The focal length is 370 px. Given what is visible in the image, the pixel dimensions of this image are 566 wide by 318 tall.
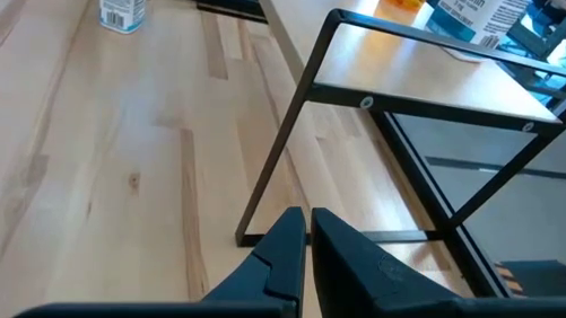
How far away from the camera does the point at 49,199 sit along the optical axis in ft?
0.812

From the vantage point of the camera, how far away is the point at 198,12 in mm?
524

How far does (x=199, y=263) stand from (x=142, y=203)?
6.3cm

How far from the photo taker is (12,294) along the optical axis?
19.9cm

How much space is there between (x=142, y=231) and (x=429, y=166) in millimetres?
295

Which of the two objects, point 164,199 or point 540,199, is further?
point 540,199

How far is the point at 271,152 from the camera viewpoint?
20.9 centimetres

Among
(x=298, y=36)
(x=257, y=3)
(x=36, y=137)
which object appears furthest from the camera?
(x=257, y=3)

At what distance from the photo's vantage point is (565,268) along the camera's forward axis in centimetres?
175.4

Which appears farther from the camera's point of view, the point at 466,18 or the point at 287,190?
the point at 287,190

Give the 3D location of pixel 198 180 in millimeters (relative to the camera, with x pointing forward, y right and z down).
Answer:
(303, -70, 18)

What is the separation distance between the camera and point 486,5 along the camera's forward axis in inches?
9.84

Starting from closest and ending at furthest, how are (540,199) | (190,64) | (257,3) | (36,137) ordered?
1. (36,137)
2. (190,64)
3. (257,3)
4. (540,199)

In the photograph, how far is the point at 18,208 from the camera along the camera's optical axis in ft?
0.774

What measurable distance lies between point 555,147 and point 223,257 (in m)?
3.316

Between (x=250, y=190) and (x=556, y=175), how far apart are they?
2.843 meters

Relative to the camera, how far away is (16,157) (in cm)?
26.2

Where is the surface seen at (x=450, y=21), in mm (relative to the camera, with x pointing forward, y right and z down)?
(276, 125, -102)

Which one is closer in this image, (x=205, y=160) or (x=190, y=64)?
(x=205, y=160)

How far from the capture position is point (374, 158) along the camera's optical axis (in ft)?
1.337

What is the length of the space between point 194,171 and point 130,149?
0.183ft

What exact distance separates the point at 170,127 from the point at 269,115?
0.112 meters

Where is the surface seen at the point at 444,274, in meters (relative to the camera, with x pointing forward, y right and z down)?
(0.316, 0.139, 0.100)
